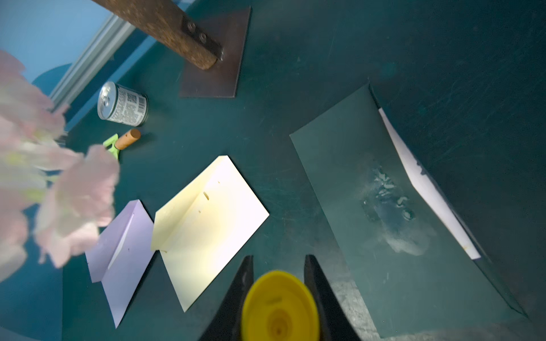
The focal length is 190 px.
The z-distance from the camera to the can near (122,105) is 15.3 inches.
Side to side, the width of the can near (122,105) is about 2.8 inches.
The width across the cream envelope near (207,222) works out to 4.8 inches.
Judging by eye, the cream envelope near (207,222) is 12.3 inches from the camera.
